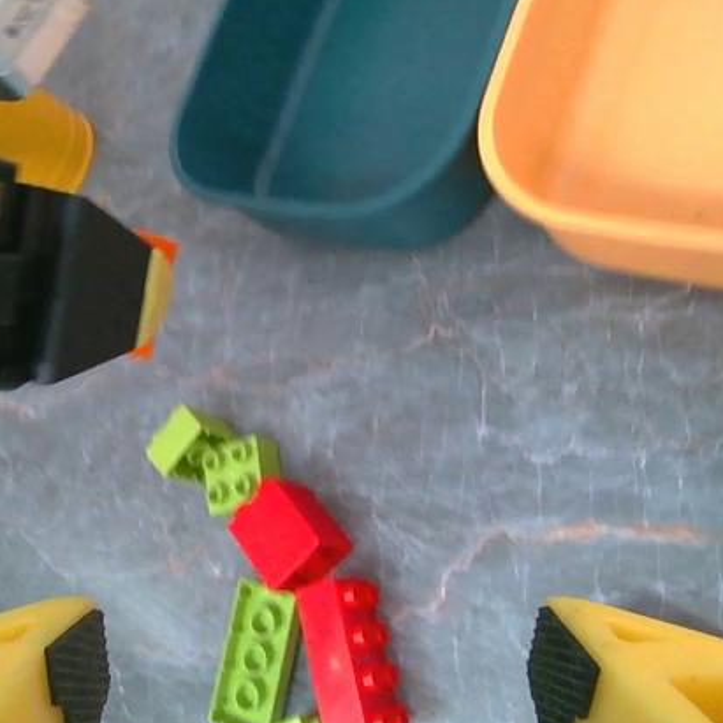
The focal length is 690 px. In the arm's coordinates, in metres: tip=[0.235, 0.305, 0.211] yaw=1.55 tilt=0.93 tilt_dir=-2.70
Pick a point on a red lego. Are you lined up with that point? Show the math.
Red lego: at (294, 542)
Spot straight below the gripper: (590, 624)
Offset right in the picture ≈ -0.108 m
Offset up in the picture ≈ 0.033 m
Picture right, in the arm's axes = (cos(yaw), sin(yaw)) = (cos(1.55), sin(1.55)) = (0.021, 1.000)
Picture up, in the arm's axes = (-sin(yaw), cos(yaw)) = (-1.000, 0.021)
Move = offset right · picture right + offset up · picture up = -0.108 · (0.021, 1.000) + 0.033 · (-1.000, 0.021) = (-0.035, -0.107) m
Goal = tip + move = (0.235, 0.305) + (-0.035, -0.107) = (0.200, 0.198) m
Length of the move = √((-0.035)² + (-0.107)²) = 0.113 m
Lined up (within 0.02 m)? 0.113 ≥ 0.02, so no
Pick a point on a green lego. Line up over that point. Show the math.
Green lego: at (250, 688)
Spot straight below the gripper: (590, 624)
Offset right in the picture ≈ -0.144 m
Offset up in the picture ≈ -0.027 m
Picture right, in the arm's axes = (cos(yaw), sin(yaw)) = (cos(1.55), sin(1.55)) = (0.021, 1.000)
Picture up, in the arm's axes = (-sin(yaw), cos(yaw)) = (-1.000, 0.021)
Move = offset right · picture right + offset up · picture up = -0.144 · (0.021, 1.000) + (-0.027) · (-1.000, 0.021) = (0.024, -0.145) m
Goal = tip + move = (0.235, 0.305) + (0.024, -0.145) = (0.259, 0.160) m
Length of the move = √(0.024² + (-0.145)²) = 0.147 m
Lined up before the move (within 0.02 m)? 0.147 ≥ 0.02, so no
